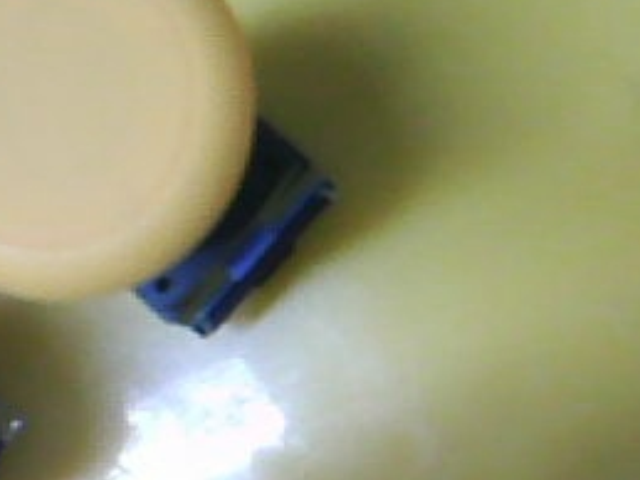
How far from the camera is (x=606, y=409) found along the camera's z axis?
18.7 cm

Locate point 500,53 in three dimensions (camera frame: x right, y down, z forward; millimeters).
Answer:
(28, -29, 195)

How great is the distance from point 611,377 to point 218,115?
0.09 metres

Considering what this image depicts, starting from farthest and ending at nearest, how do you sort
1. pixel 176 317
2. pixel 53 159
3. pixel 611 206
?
pixel 611 206 → pixel 176 317 → pixel 53 159

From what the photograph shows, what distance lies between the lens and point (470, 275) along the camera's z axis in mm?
192

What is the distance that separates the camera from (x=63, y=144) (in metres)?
0.12

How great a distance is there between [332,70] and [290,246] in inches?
1.38

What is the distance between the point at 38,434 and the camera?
19.4cm

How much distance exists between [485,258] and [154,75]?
0.08 metres

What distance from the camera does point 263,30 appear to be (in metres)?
0.20

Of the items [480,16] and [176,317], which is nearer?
[176,317]

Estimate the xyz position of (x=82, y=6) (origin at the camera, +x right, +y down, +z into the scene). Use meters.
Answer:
(-0.025, -0.024, 0.127)

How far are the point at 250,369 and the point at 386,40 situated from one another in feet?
0.19

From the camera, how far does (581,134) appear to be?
0.632 feet

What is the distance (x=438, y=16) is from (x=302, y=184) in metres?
0.04

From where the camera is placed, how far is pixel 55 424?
194mm

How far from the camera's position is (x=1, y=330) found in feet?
0.65

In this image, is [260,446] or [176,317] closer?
[176,317]

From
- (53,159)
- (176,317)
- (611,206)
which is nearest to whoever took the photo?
(53,159)

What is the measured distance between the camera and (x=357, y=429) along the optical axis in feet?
0.62

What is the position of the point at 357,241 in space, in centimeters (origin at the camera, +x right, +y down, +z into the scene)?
(0.6, 0.0, 19.4)

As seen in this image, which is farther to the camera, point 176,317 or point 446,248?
point 446,248

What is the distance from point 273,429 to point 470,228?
4.5 cm
